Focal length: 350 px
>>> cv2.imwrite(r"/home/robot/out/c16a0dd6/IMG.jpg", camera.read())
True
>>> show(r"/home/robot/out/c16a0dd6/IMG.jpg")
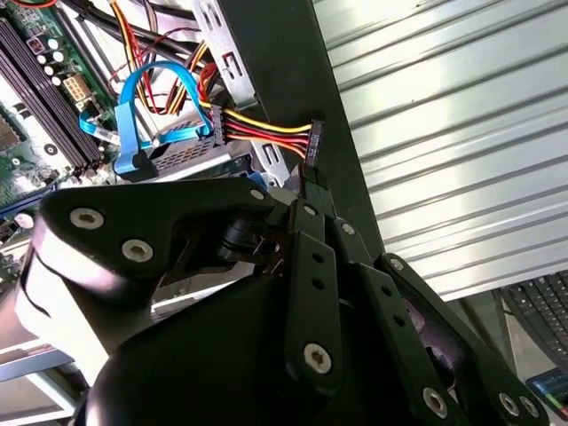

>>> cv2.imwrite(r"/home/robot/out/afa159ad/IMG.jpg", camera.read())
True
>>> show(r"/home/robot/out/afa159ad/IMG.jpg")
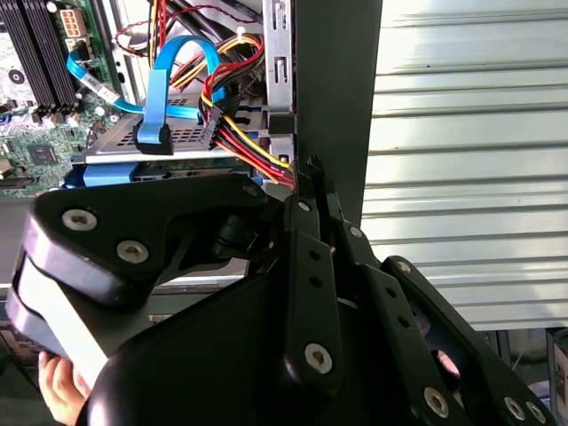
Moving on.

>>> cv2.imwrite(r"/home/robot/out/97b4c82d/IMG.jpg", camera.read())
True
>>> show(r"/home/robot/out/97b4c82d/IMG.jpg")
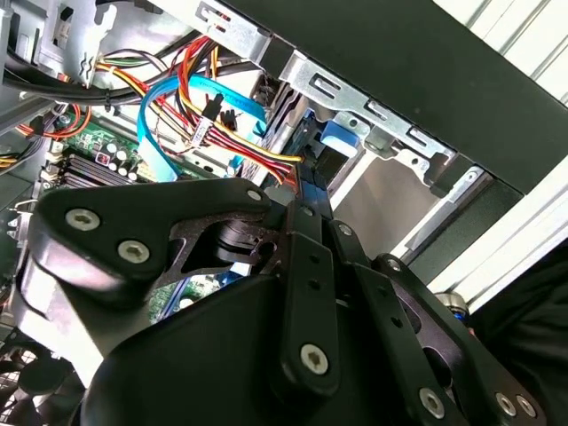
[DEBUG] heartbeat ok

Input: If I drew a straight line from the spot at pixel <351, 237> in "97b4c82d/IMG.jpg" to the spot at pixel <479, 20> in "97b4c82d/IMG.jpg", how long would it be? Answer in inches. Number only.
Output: 10.2
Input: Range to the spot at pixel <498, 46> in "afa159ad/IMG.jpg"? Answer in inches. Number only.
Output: 12.3
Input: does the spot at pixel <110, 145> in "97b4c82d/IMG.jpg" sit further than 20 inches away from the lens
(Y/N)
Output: N
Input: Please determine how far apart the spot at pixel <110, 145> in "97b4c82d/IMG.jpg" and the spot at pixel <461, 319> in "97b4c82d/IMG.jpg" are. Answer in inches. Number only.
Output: 17.1
